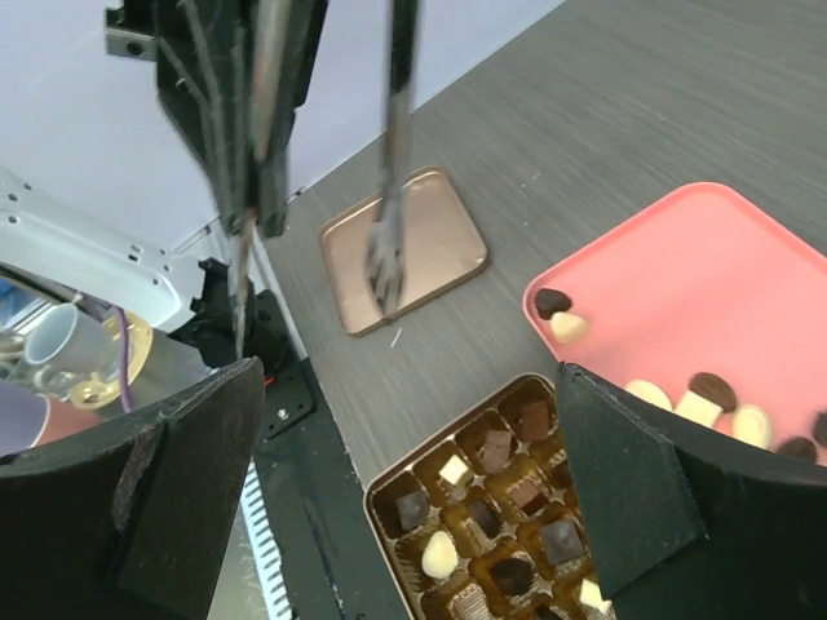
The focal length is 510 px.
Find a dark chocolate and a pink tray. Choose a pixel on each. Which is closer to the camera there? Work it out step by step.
Dark chocolate: pixel (512, 575), depth ≈ 37.8 cm
Pink tray: pixel (699, 284), depth ≈ 44.0 cm
Compare the depths: 37.8 < 44.0
Closer: dark chocolate
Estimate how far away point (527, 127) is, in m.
0.621
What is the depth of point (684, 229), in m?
0.471
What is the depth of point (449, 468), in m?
0.416
